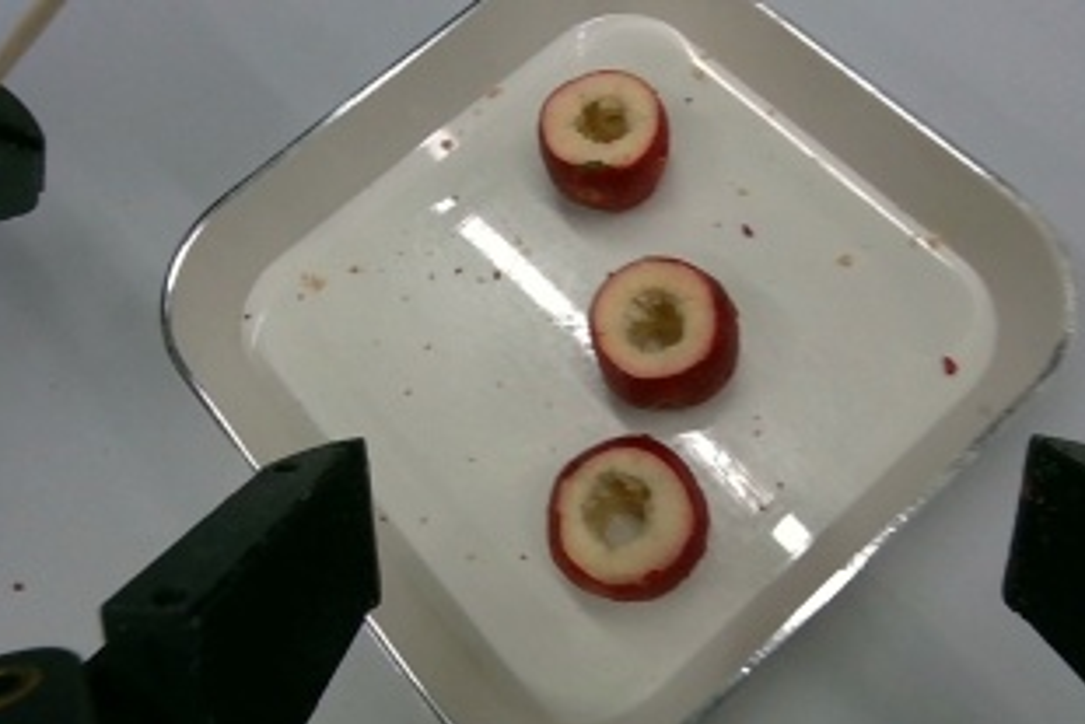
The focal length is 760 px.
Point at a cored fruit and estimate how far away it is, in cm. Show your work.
Location: (631, 515)
Endpoints: (630, 435), (630, 599)
Apparent span = 599 − 435 = 164 px
Actual span ≈ 2.9 cm
Depth = focal length × actual span ÷ apparent span = 760 × 2.9 ÷ 164 = 13.4 cm
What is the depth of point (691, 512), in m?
0.13
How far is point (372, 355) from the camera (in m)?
0.17
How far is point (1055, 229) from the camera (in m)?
0.17
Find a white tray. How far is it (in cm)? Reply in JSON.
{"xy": [390, 271], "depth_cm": 17.9}
